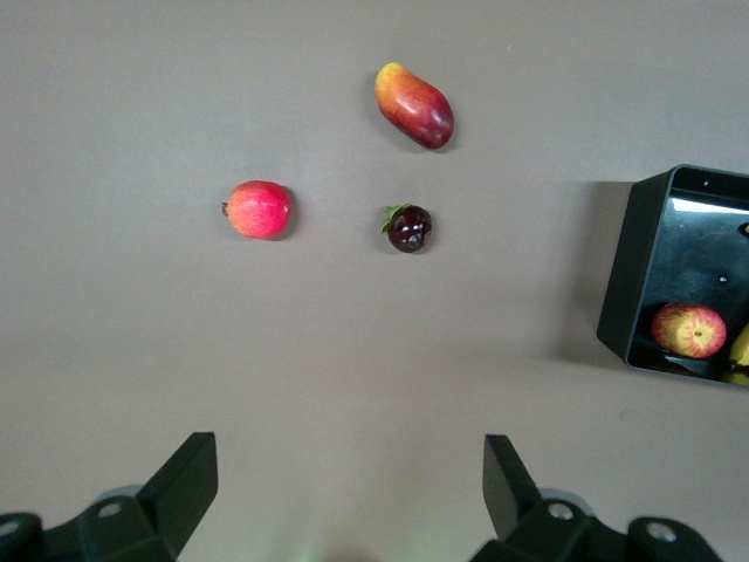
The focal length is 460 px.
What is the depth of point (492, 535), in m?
0.682
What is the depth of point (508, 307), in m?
0.634
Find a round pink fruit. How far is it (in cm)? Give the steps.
Location: (259, 205)
Edge pixels: (224, 209), (290, 209)
Size in the image = 290 - 224 = 66 px
Actual size: about 8.4 cm
Distance from the camera = focal length * actual size / size in the image = 460 * 8.4 / 66 = 58.5 cm
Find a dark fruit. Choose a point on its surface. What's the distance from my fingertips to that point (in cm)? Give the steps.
Where the fingertips would meet: at (349, 457), depth: about 16.4 cm
Dark fruit: at (406, 225), depth: about 57.1 cm
Ahead = object depth - fingertip depth = 57.1 - 16.4 = 40.7 cm
Right of the fingertips: about 4.6 cm
Down from the fingertips: about -13.9 cm
Straight-line distance = sqrt(ahead^2 + right^2 + down^2) = sqrt(40.7^2 + 4.6^2 + (-13.9)^2) = 43.3 cm
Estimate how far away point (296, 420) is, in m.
0.669
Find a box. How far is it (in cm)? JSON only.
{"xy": [682, 251], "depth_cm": 61.3}
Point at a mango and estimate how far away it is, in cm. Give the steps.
Location: (410, 102)
Edge pixels: (375, 81), (452, 132)
Size in the image = sqrt((452 - 375)^2 + (132 - 81)^2) = 92 px
Actual size: about 11.4 cm
Distance from the camera = focal length * actual size / size in the image = 460 * 11.4 / 92 = 57.0 cm
